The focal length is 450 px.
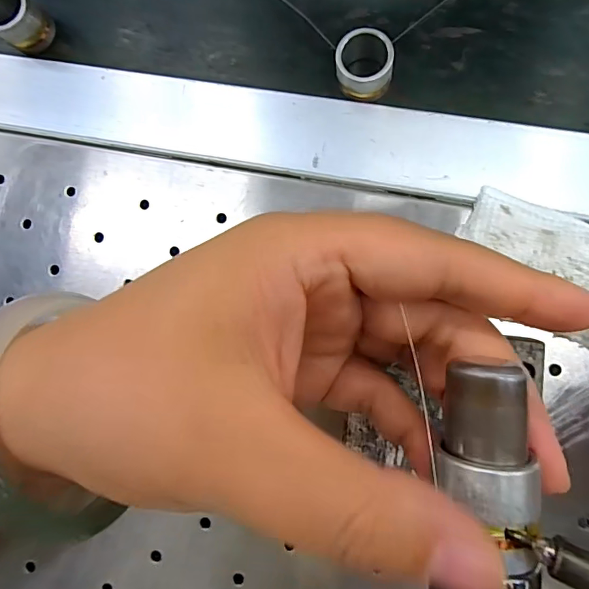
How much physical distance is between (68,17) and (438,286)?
0.803 feet

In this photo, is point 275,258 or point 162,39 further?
point 162,39

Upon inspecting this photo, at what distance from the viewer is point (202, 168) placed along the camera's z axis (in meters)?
0.217

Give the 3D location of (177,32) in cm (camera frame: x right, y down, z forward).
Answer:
(-6.0, -13.7, 22.4)

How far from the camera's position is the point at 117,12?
8.94 inches

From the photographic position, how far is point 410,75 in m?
0.203

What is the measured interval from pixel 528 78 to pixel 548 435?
0.160 m

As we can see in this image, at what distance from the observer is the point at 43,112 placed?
22.8 centimetres

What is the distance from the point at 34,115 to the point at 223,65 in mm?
100

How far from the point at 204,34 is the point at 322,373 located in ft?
0.601

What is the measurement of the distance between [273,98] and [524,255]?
0.134m

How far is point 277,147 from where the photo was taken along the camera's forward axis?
0.688 ft

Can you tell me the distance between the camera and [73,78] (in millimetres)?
224

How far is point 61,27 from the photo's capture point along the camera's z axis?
0.232 meters

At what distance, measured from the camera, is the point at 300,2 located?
0.211 metres

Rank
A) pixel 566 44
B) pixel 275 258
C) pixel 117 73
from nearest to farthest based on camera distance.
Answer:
pixel 275 258 < pixel 566 44 < pixel 117 73

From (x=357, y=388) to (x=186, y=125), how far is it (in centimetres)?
15.3

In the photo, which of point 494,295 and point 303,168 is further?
point 303,168

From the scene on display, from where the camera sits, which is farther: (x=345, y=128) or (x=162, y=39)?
(x=162, y=39)

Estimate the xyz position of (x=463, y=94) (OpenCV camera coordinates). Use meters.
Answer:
(0.079, -0.094, 0.199)

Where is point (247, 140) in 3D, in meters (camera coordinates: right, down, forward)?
(-0.022, -0.076, 0.213)

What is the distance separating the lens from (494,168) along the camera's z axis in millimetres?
193

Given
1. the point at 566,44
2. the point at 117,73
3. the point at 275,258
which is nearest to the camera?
the point at 275,258
